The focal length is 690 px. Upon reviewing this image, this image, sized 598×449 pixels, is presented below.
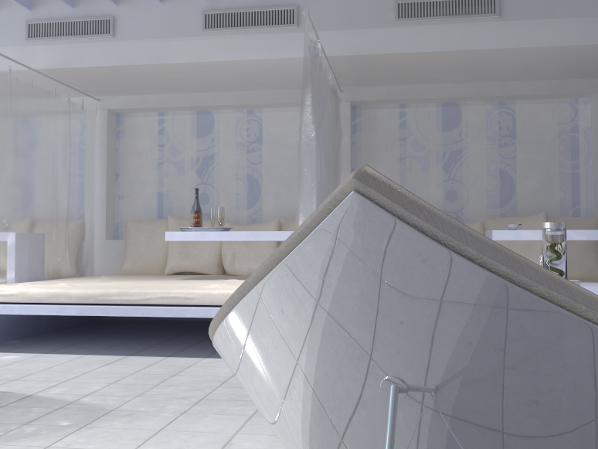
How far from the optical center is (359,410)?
999 mm

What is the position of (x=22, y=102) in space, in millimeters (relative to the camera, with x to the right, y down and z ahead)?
(-2004, -884, 4938)

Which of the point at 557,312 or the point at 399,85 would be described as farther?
the point at 399,85

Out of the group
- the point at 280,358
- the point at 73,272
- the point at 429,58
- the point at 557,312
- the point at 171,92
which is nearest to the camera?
the point at 557,312

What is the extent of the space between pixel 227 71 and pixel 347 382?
458 centimetres

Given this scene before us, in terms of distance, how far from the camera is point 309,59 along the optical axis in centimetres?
391

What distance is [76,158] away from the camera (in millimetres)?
5756

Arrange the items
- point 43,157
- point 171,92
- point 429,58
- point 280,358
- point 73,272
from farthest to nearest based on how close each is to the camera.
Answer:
point 171,92
point 73,272
point 43,157
point 429,58
point 280,358

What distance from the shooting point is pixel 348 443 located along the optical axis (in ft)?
3.45

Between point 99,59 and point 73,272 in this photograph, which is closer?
point 99,59

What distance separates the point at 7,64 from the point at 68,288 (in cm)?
218

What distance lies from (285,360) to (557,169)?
5.24 m

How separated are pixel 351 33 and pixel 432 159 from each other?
1.54 metres

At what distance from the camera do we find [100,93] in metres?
6.04

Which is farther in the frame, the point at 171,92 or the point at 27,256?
the point at 171,92

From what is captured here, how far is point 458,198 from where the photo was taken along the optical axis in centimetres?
587

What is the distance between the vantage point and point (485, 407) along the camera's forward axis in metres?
0.91

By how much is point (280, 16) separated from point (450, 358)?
436 cm

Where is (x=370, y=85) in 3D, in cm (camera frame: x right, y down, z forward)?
(60, -117, 576)

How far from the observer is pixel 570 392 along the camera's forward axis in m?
0.88

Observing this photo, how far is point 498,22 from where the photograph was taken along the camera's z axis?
184 inches

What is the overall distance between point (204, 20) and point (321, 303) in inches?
174

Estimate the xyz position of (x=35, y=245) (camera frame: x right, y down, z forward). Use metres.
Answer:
(-1.98, 0.16, 5.15)
